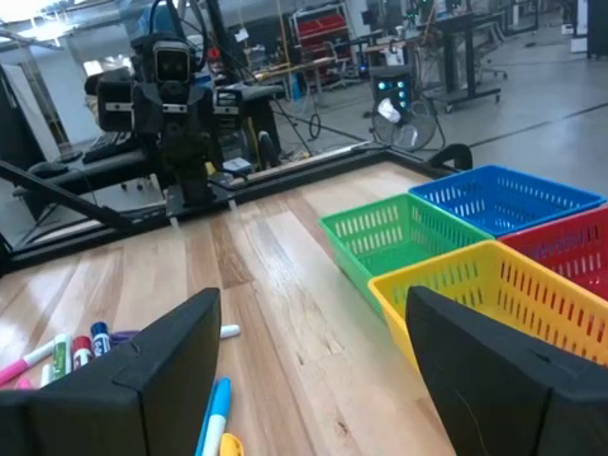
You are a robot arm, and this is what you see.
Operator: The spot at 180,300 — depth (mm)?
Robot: I'd say 470 mm.
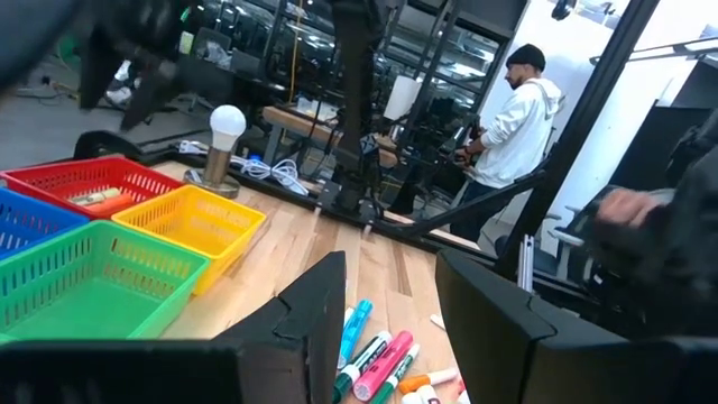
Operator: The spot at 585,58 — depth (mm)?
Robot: I'd say 3574 mm.
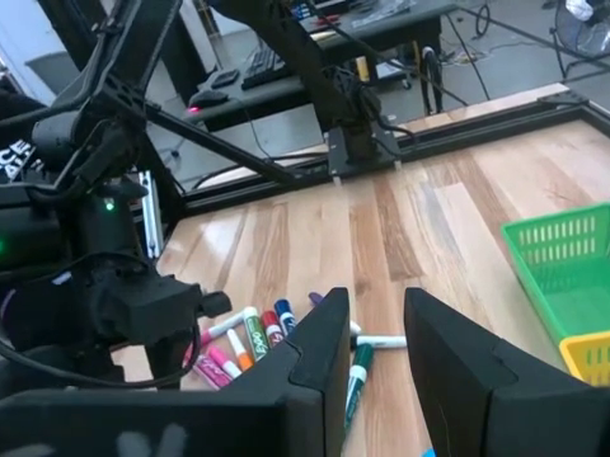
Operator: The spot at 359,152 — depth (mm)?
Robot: I'd say 710 mm.
